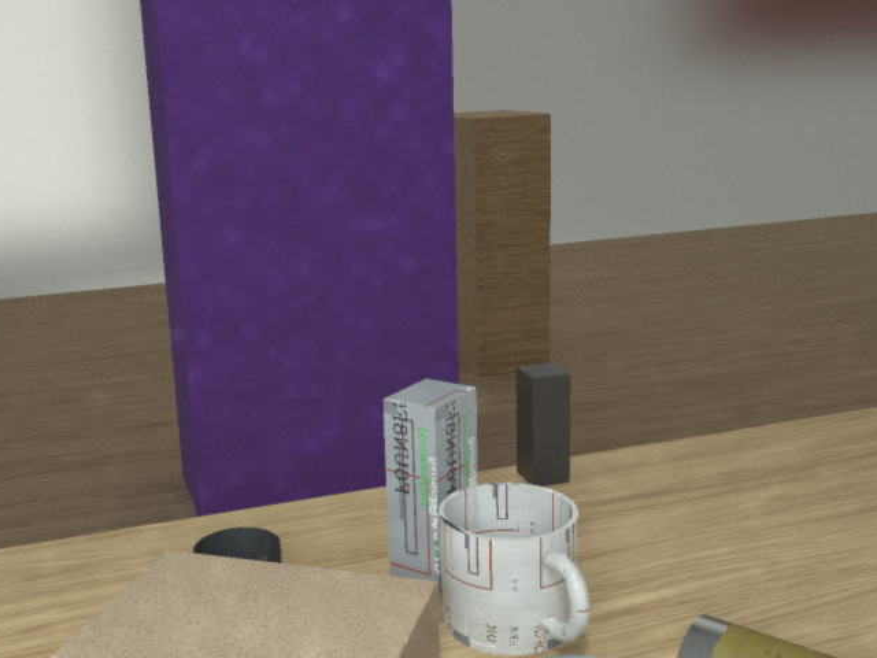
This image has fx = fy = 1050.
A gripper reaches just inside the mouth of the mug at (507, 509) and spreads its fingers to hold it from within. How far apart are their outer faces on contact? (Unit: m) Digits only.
0.071
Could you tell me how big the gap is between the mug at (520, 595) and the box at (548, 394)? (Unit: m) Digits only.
0.153
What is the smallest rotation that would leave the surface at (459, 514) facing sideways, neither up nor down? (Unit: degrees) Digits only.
0
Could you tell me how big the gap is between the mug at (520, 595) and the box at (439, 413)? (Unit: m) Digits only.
0.010
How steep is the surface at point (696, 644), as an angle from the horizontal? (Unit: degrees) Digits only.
37
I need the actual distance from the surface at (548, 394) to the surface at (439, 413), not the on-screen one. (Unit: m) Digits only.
0.184
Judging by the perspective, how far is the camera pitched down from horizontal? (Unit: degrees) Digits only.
15
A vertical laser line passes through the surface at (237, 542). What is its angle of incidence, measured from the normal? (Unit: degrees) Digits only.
88
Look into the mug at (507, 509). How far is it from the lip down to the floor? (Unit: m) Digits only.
0.066
